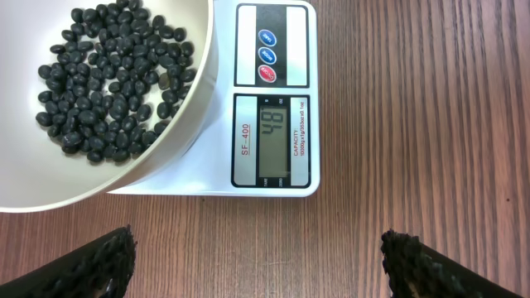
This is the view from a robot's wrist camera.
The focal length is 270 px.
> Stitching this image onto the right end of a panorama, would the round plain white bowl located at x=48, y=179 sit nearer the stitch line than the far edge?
Yes
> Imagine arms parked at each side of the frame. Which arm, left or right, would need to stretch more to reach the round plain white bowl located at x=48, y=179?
Right
